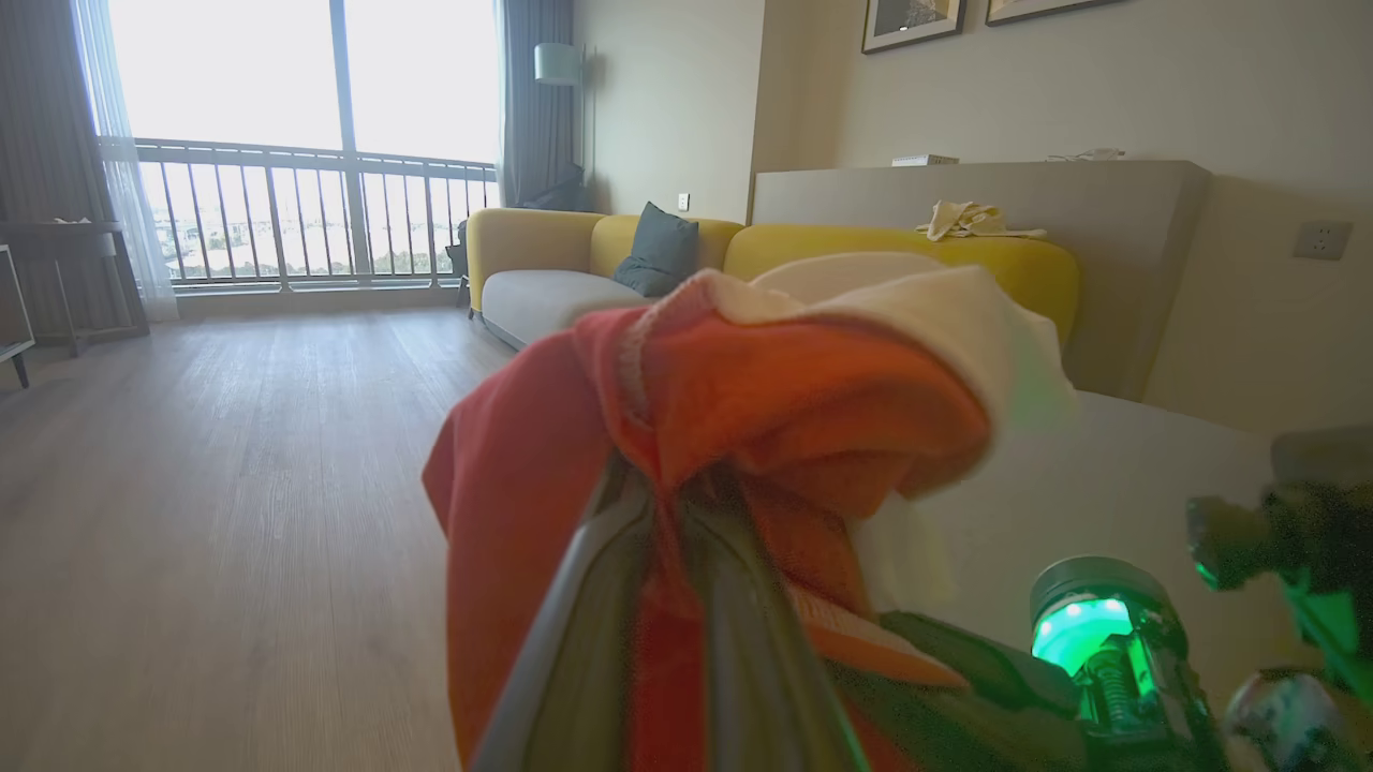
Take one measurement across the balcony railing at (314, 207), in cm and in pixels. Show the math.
Physical size ~ 75.3 cm
Edges: (311, 281), (317, 149)
Apparent size = sqrt((317 - 311)**2 + (281 - 149)**2) = 132 px
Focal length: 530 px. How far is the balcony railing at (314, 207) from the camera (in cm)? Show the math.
Depth = focal length * physical size / apparent size = 530 * 75.3 / 132 = 302.3 cm
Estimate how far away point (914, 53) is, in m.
1.907
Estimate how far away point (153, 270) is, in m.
2.470
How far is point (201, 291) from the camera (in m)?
2.715
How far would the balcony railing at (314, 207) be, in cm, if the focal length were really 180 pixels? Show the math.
Depth = focal length * physical size / apparent size = 180 * 75.3 / 132 = 102.7 cm
